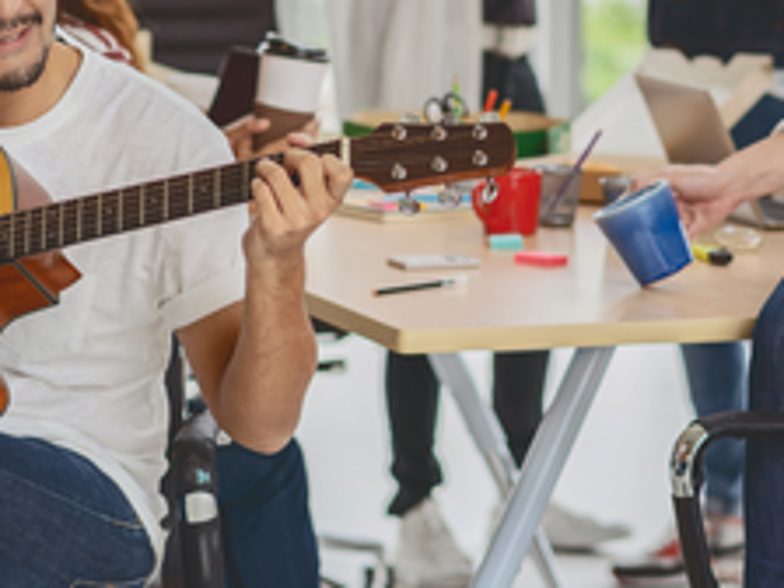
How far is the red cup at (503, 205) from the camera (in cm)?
444.0
